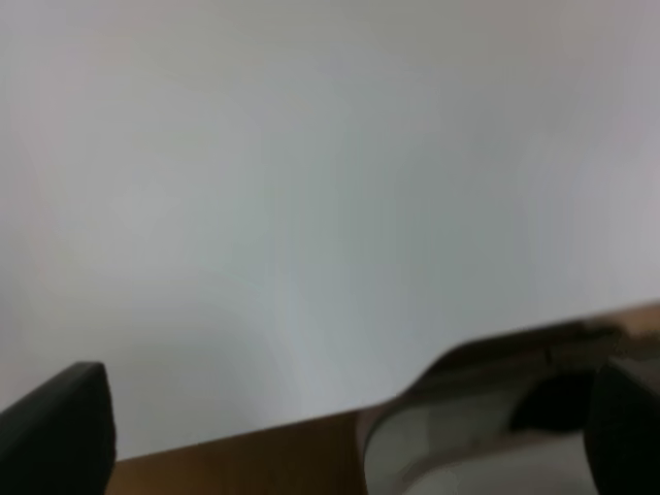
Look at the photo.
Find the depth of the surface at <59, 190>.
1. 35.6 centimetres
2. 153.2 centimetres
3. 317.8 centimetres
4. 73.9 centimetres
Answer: 1
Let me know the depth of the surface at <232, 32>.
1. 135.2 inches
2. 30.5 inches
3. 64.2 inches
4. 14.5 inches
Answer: 4
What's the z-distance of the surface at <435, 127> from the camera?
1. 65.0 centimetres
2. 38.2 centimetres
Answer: 2
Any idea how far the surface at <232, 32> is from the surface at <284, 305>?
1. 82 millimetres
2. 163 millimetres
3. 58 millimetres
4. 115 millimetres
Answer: 2
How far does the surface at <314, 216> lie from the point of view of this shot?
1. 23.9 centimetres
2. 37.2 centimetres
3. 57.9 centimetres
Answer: 2
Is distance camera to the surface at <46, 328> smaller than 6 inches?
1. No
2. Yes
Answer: 1
